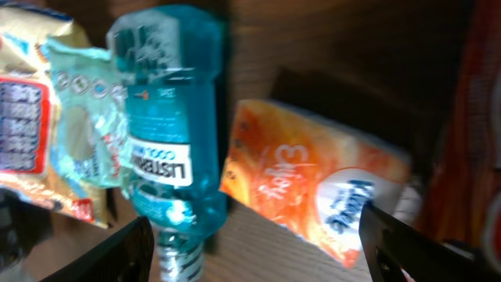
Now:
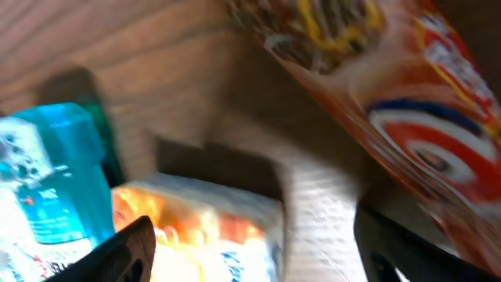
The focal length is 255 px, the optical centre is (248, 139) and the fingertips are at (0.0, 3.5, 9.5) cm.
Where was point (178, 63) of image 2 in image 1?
out of view
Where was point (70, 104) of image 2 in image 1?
[204, 13]
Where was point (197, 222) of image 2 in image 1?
[332, 148]
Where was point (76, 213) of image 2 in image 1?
[186, 119]
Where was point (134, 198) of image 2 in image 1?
[262, 113]
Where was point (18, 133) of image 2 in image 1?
[161, 26]
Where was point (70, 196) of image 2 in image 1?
[186, 100]
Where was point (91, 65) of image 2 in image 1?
out of view
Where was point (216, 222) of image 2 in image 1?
[353, 152]
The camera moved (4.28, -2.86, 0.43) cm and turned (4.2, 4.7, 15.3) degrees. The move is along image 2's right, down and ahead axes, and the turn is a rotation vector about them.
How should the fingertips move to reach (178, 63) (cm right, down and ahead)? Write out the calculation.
In image 1: out of view, so can't triangulate
Depth ≈ 10.8 cm
Right of the camera = (x - centre x) × depth / focal length = (178 - 248) × 10.8 / 255 = -3.0 cm
Down from the camera = (y - centre y) × depth / focal length = (63 - 139) × 10.8 / 255 = -3.2 cm
From the fingertips = (right, down, depth) - fingertips = (-3.0, -3.2, 10.8) - (0.0, 3.5, 9.5) = (-3.0, -6.7, 1.3) cm
Between the fingers? no
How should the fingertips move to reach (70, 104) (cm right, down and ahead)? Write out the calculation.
In image 1: (204, 13)
Lens distortion: small
With the camera's turn undone = (204, 13) rotated by (-4.2, -4.7, -15.3) degrees = (155, 51)
Disparity in x = 155 - 70 = 85 px
Pixels from centre = 155 - 248 = -93 px
Depth = (focal length × move right - pixels from centre × move ahead) / disparity = (255 × 4.28 - (-93) × 0.43) / 85 = (1091.4 - (-39.99)) / 85 = 1131.39 / 85 = 13.3 cm
Right of the camera = (x - centre x) × depth / focal length = (70 - 248) × 13.3 / 255 = -9.3 cm
Down from the camera = (y - centre y) × depth / focal length = (104 - 139) × 13.3 / 255 = -1.8 cm
From the fingertips = (right, down, depth) - fingertips = (-9.3, -1.8, 13.3) - (0.0, 3.5, 9.5) = (-9.3, -5.3, 3.8) cm
Between the fingers? no
